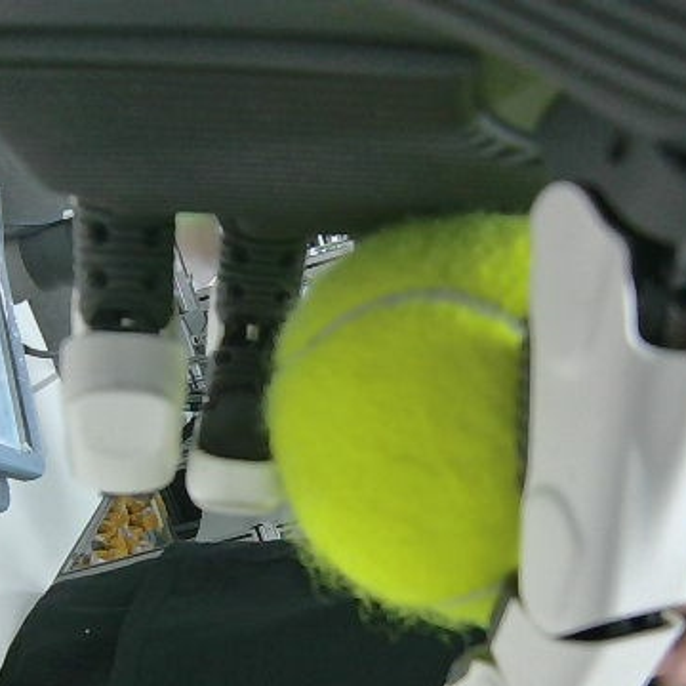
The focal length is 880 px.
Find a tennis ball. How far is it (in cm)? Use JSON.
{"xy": [393, 401], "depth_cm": 10.6}
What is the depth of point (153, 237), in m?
0.127
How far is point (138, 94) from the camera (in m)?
0.083
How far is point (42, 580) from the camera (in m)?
1.046
